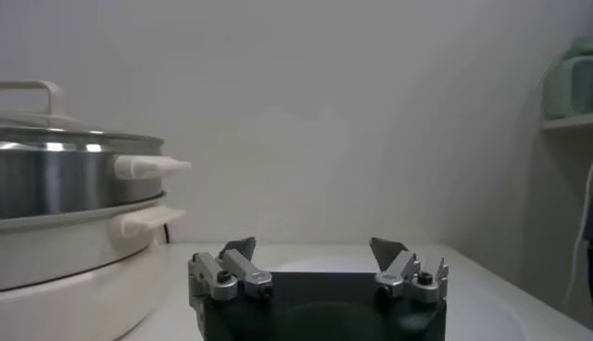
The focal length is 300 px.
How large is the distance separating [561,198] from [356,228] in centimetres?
46.4

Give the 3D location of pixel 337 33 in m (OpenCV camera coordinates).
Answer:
(0.081, -0.297, 0.651)

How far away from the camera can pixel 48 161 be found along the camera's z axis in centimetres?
25.2

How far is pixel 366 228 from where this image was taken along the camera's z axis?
686mm

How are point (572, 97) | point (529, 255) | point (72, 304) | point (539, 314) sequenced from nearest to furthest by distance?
point (72, 304), point (539, 314), point (572, 97), point (529, 255)

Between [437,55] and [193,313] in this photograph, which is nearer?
[193,313]

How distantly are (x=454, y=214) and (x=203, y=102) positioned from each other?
24.23 inches

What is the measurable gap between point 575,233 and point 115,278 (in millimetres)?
888

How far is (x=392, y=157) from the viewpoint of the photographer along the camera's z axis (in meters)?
0.673

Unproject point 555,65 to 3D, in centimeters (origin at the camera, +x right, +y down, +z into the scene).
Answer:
(55.0, -22.9, 64.7)

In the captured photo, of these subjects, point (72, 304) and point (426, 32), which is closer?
point (72, 304)

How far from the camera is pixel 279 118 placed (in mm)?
672

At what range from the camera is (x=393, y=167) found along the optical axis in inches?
26.54

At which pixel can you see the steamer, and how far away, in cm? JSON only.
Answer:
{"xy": [75, 177], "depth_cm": 26.7}

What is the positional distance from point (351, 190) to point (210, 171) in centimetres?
31.9

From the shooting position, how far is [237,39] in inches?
25.93

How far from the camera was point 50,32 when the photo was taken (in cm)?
66.4

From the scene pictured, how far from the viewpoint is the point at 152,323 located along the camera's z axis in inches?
14.09
